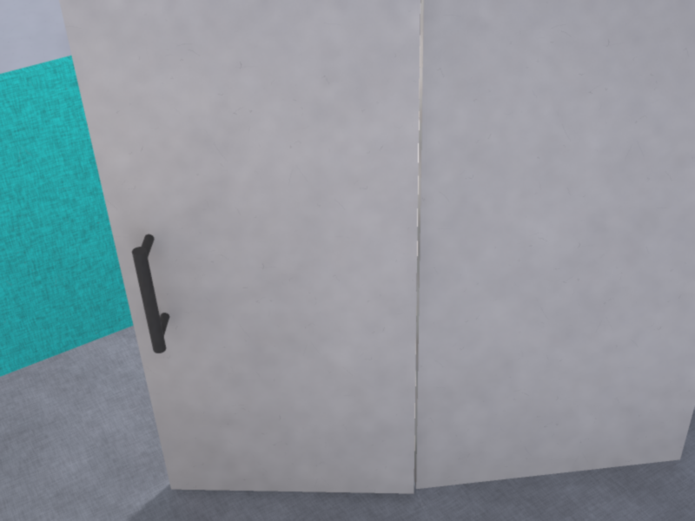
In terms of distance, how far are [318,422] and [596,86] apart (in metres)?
0.394

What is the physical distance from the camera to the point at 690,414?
0.920m

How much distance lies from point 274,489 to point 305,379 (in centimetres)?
15.7

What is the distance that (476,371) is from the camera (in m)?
0.852

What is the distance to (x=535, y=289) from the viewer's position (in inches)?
31.51

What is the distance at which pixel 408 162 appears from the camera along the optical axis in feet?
2.303

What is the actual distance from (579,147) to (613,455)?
1.215 ft

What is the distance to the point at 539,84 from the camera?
682mm

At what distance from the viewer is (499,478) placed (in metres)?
0.947

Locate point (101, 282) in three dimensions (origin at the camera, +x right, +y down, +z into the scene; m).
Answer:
(-0.388, 0.035, 1.502)

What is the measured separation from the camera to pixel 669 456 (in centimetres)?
95.6

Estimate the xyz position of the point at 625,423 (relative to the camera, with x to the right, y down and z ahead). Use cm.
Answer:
(26.8, 15.7, 91.7)

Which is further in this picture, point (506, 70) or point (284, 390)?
point (284, 390)

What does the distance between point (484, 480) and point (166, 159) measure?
1.524 feet

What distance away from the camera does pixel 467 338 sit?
0.826 m

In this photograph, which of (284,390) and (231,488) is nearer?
(284,390)

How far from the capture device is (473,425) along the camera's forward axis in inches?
35.26

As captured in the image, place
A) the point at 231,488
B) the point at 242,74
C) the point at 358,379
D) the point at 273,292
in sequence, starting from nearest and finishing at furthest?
the point at 242,74
the point at 273,292
the point at 358,379
the point at 231,488

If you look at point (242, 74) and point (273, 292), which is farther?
point (273, 292)

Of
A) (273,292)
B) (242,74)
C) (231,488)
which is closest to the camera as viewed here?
(242,74)

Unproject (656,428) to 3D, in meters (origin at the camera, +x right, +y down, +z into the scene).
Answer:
(0.301, 0.164, 0.927)

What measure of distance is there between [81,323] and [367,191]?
3.049 ft

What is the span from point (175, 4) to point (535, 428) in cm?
52.0
